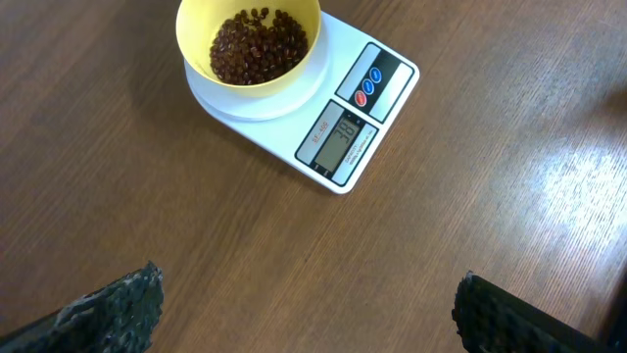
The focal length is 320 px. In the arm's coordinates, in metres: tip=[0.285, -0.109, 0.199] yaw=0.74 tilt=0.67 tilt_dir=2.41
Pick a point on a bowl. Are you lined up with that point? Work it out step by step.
Bowl: pixel (203, 15)
Spot straight below the gripper: (329, 260)
Offset right in the image ≈ -0.112 m
Offset up in the image ≈ 0.213 m
Image right, in the arm's axes = (cos(yaw), sin(yaw)) = (cos(0.74), sin(0.74)) = (0.738, 0.674)
Image up, in the arm's axes = (-sin(yaw), cos(yaw)) = (-0.674, 0.738)
Move = offset right * image right + offset up * image up = -0.112 * (0.738, 0.674) + 0.213 * (-0.674, 0.738) = (-0.226, 0.082) m
Target = tip + move = (0.285, -0.109) + (-0.226, 0.082) = (0.059, -0.027) m
Distance to move = sqrt((-0.226)^2 + 0.082^2) = 0.240 m
Lined up (within 0.02 m)? 0.240 >= 0.02, so no
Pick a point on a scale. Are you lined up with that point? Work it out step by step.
Scale: pixel (318, 124)
Spot straight below the gripper: (329, 260)
Offset right in the image ≈ -0.010 m
Offset up in the image ≈ 0.127 m
Image right, in the arm's axes = (cos(yaw), sin(yaw)) = (cos(0.74), sin(0.74)) = (0.738, 0.674)
Image up, in the arm's axes = (-sin(yaw), cos(yaw)) = (-0.674, 0.738)
Move = offset right * image right + offset up * image up = -0.010 * (0.738, 0.674) + 0.127 * (-0.674, 0.738) = (-0.093, 0.087) m
Target = tip + move = (0.285, -0.109) + (-0.093, 0.087) = (0.192, -0.022) m
Distance to move = sqrt((-0.093)^2 + 0.087^2) = 0.127 m
Lined up (within 0.02 m)? 0.127 >= 0.02, so no
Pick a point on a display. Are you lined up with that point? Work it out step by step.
Display: pixel (345, 132)
Spot straight below the gripper: (329, 260)
Offset right in the image ≈ 0.014 m
Offset up in the image ≈ 0.120 m
Image right, in the arm's axes = (cos(yaw), sin(yaw)) = (cos(0.74), sin(0.74)) = (0.738, 0.674)
Image up, in the arm's axes = (-sin(yaw), cos(yaw)) = (-0.674, 0.738)
Move = offset right * image right + offset up * image up = 0.014 * (0.738, 0.674) + 0.120 * (-0.674, 0.738) = (-0.071, 0.098) m
Target = tip + move = (0.285, -0.109) + (-0.071, 0.098) = (0.214, -0.011) m
Distance to move = sqrt((-0.071)^2 + 0.098^2) = 0.121 m
Lined up (within 0.02 m)? 0.121 >= 0.02, so no
